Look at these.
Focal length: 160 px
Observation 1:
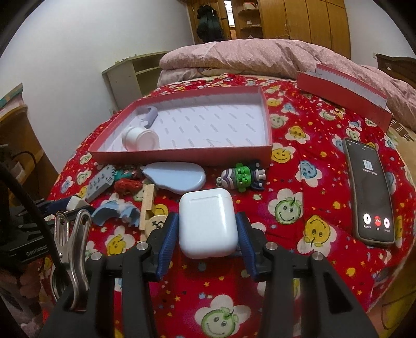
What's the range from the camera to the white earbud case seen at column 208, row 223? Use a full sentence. The white earbud case seen at column 208, row 223 lies at roughly 10.8 cm from the camera.
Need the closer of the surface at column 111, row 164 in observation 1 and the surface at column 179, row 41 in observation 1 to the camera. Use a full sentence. Looking at the surface at column 111, row 164 in observation 1 and the surface at column 179, row 41 in observation 1, what sits nearer the lens is the surface at column 111, row 164 in observation 1.
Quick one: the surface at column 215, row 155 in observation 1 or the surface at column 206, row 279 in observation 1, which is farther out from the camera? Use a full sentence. Between the surface at column 206, row 279 in observation 1 and the surface at column 215, row 155 in observation 1, the more distant from the lens is the surface at column 215, row 155 in observation 1.
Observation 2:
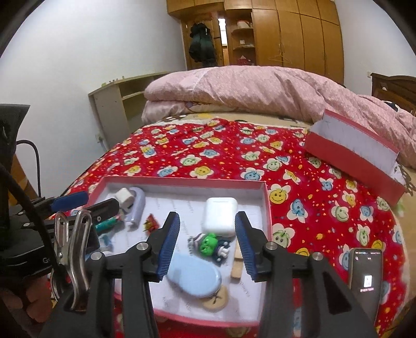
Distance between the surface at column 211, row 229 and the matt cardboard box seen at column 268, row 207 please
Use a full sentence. The estimated distance from the matt cardboard box seen at column 268, row 207 to the surface at column 211, row 229 is 7.1 cm.
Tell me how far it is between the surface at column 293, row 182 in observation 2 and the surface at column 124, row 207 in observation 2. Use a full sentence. Measured in 3D, the distance from the surface at column 293, row 182 in observation 2 to the surface at column 124, row 207 in observation 2 is 26.8 cm.
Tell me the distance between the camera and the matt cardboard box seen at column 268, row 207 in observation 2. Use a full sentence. The scene depth at the matt cardboard box seen at column 268, row 207 in observation 2 is 17.6 cm.
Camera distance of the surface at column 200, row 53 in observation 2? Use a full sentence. Seen from the camera, the surface at column 200, row 53 in observation 2 lies at a depth of 226.2 cm.
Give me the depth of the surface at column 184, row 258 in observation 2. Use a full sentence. Measured from the camera, the surface at column 184, row 258 in observation 2 is 15.4 cm away.
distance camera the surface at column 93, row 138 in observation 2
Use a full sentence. The scene depth at the surface at column 93, row 138 in observation 2 is 120.7 cm.
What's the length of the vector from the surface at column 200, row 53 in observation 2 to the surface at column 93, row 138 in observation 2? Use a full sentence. The distance of the surface at column 200, row 53 in observation 2 from the surface at column 93, row 138 in observation 2 is about 231.3 cm.
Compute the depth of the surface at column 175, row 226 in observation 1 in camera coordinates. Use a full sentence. The z-distance from the camera to the surface at column 175, row 226 in observation 1 is 10.7 cm.
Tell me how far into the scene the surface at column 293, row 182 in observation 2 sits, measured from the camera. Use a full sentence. From where the picture was taken, the surface at column 293, row 182 in observation 2 is about 23.1 cm away.
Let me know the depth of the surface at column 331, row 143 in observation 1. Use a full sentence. The camera sees the surface at column 331, row 143 in observation 1 at a depth of 17.7 cm.
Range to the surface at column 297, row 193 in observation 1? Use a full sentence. The distance from the camera to the surface at column 297, row 193 in observation 1 is 14.1 cm.
